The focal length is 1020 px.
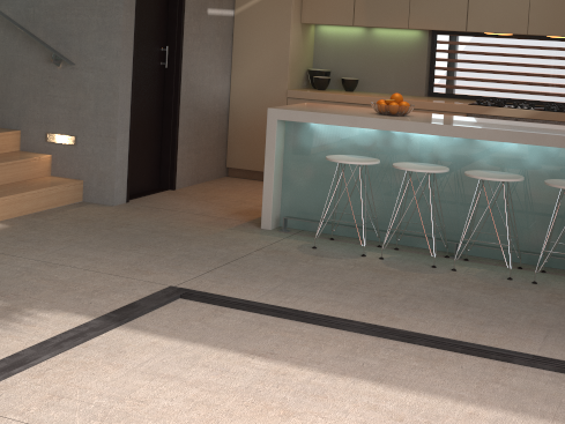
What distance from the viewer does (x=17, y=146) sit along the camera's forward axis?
838cm

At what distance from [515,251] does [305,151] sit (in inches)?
65.1

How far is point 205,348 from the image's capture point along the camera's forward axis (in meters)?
4.93

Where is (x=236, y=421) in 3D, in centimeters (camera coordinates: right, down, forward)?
(-19, 81, 410)

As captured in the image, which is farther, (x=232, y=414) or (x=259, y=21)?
(x=259, y=21)

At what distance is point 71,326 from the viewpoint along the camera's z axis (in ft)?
16.5

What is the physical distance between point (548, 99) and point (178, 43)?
341cm

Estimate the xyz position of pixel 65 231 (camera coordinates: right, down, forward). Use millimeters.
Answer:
(-1514, 140, 7089)

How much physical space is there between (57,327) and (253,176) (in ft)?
16.7

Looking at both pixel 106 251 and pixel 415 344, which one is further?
pixel 106 251

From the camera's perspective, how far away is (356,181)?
7225 mm

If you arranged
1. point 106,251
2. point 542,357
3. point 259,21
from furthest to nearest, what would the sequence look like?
1. point 259,21
2. point 106,251
3. point 542,357

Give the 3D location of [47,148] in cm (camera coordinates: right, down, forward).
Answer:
(-193, -52, 830)

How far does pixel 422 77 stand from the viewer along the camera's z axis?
31.9ft

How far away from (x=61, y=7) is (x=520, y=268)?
4.05 metres

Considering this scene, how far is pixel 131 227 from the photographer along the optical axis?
7395 millimetres

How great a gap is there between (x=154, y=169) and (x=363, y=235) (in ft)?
8.59

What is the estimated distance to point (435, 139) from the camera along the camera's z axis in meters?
7.23

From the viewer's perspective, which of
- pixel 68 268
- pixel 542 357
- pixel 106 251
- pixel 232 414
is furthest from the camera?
pixel 106 251

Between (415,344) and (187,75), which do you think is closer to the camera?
(415,344)

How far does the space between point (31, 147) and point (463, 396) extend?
4.92 m

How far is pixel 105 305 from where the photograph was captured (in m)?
5.42

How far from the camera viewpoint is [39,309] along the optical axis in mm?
5265
